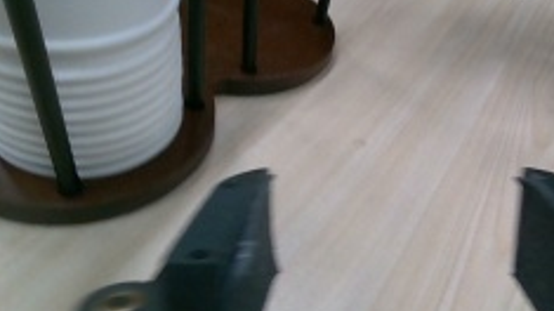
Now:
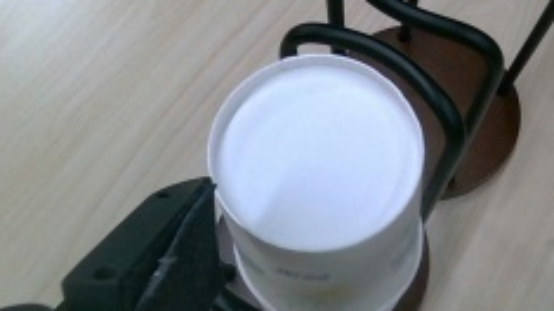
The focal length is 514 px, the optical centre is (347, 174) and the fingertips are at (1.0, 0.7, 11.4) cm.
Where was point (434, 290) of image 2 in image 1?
[217, 165]
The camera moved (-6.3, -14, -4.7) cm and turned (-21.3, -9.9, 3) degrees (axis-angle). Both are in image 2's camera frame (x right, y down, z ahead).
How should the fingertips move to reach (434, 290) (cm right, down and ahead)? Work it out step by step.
Match in image 1: (217, 165)
Lens distortion: small
Without the rotation = (217, 165) rotated by (21.3, 9.9, -3) degrees = (298, -29)
Disparity in y = -29 - 290 = -319 px
Pixels from centre = -29 - 174 = -203 px
Depth = (focal length * move down - pixels from centre * move ahead) / disparity = (514 * (-14) - (-203) * (-4.7)) / (-319) = (-7196 - 954.1) / (-319) = -8150.1 / (-319) = 25.5 cm
Right of the camera = (x - centre x) * depth / focal length = (434 - 347) * 25.5 / 514 = 4.3 cm
Down from the camera = (y - centre y) * depth / focal length = (290 - 174) * 25.5 / 514 = 5.8 cm
Offset = (right, down, depth) - fingertips = (4.3, 5.8, 25.5) - (1.0, 0.7, 11.4) = (3.3, 5.1, 14.1) cm
Is that point where the fingertips would close? no
